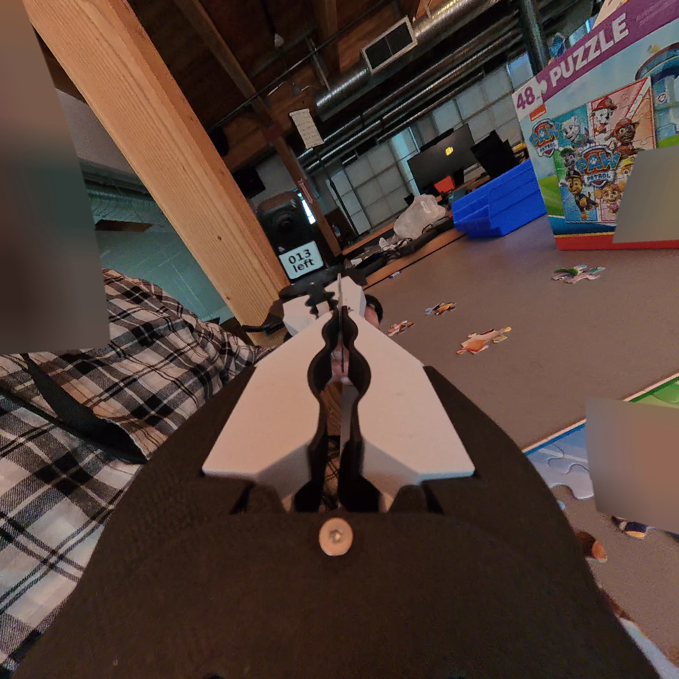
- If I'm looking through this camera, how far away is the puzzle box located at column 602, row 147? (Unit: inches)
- 11.3 inches
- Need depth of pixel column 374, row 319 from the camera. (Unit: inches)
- 10.5 inches
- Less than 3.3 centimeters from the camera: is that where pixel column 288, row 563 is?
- Nope
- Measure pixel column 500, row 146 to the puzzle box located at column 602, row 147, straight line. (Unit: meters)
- 2.583 meters
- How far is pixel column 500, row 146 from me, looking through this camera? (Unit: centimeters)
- 225.4 centimeters
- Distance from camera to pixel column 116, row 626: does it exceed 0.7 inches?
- Yep
